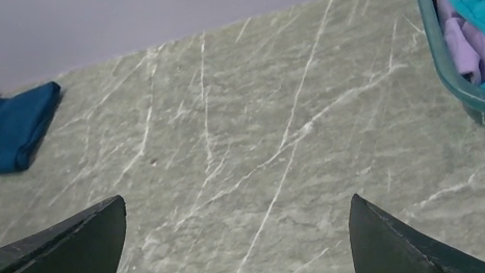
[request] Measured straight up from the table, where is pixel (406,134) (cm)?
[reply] Its height is 0.0cm.
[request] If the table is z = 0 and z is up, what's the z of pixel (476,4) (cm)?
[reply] Its height is 7.7cm.
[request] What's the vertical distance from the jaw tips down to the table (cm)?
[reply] I'd estimate 28.5cm.
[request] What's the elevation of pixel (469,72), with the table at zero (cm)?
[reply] It's 7.5cm up.
